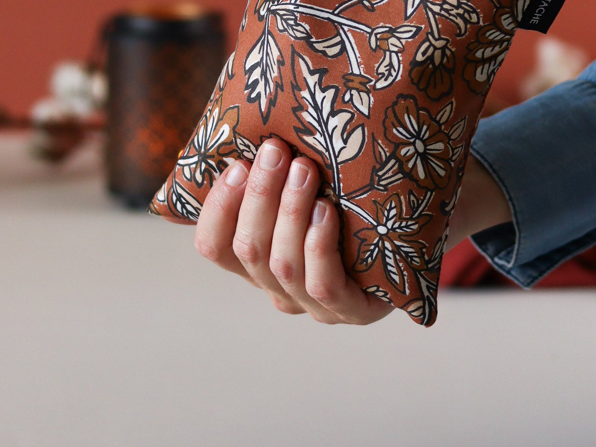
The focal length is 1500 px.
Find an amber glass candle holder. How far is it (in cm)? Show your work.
Pixel: (157, 89)
Endpoints: (127, 203), (180, 3)
Size in pixels = √((180 − 127)² + (203 − 3)²) = 207 px
Physical size ≈ 15.5 cm
Distance = focal length × physical size ÷ size in pixels = 1500 × 15.5 ÷ 207 = 112.3 cm
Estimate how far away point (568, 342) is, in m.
0.852
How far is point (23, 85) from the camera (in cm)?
144.5
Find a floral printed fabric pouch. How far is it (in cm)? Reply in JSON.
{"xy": [374, 40], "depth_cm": 63.0}
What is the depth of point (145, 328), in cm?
87.4
